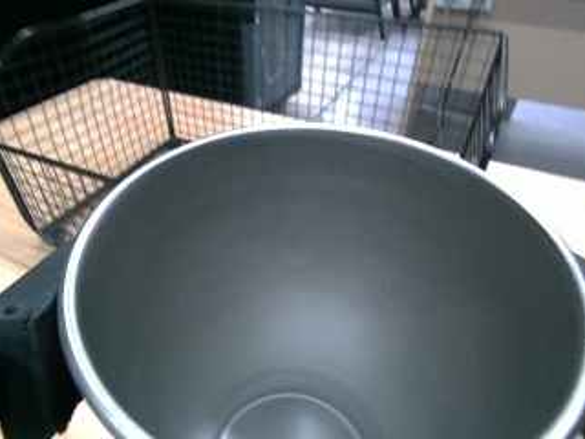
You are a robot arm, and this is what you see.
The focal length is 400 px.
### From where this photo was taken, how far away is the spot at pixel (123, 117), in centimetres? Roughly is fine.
56 cm

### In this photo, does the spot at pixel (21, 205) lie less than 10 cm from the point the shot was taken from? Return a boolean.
false

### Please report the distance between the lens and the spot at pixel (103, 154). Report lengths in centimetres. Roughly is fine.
47 cm

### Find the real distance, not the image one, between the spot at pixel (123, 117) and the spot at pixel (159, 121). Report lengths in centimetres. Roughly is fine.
6 cm

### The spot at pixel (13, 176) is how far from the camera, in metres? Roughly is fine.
0.30 m

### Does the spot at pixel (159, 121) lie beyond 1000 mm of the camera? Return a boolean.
false

